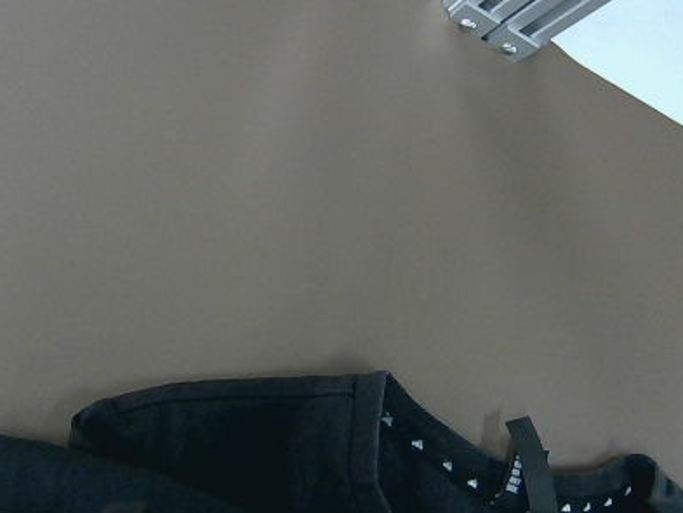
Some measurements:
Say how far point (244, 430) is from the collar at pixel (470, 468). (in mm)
130
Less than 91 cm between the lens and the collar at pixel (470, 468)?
yes
